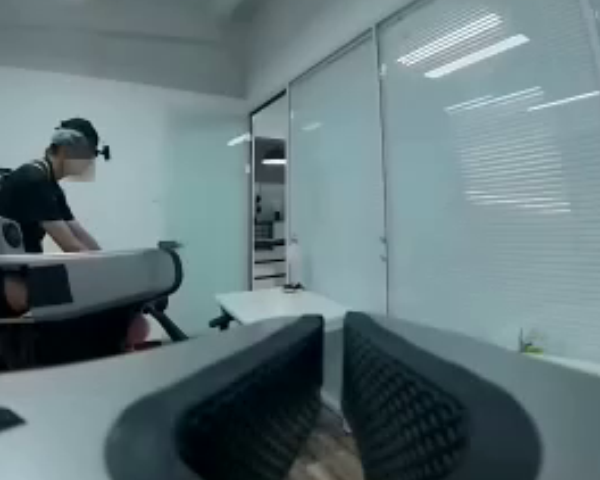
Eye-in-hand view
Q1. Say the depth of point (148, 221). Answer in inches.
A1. about 124.0 in

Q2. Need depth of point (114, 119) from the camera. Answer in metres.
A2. about 2.968 m

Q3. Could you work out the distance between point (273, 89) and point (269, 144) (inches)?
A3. about 30.9 in

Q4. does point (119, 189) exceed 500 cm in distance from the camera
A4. no

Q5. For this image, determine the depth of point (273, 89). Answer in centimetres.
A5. about 287.1 cm

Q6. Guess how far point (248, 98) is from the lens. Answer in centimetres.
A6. about 341.1 cm

